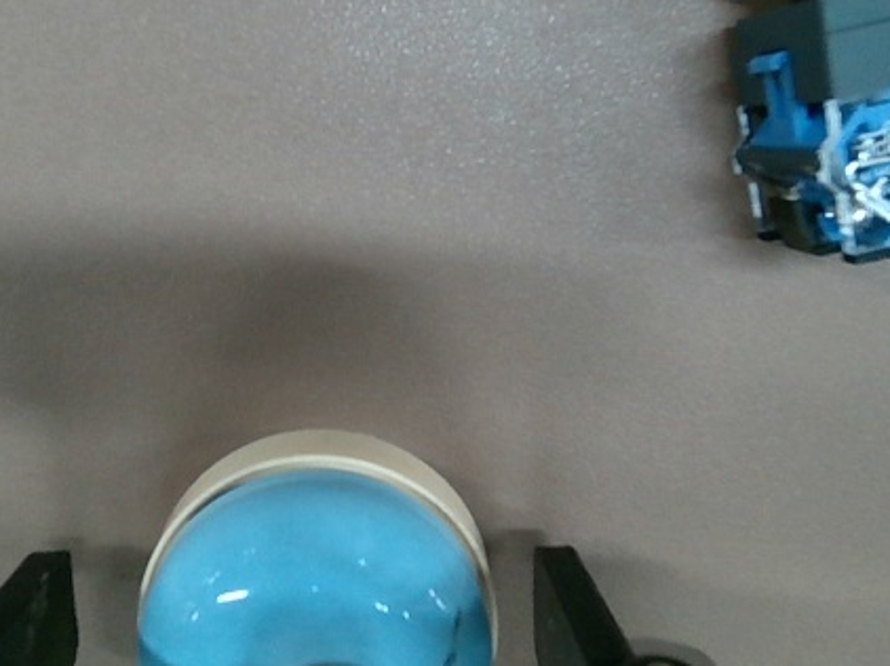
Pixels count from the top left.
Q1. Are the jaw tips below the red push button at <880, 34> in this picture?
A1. yes

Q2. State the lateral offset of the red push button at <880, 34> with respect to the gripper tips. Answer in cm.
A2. right by 8.4 cm

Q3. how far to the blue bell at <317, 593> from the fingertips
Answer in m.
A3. 0.045 m

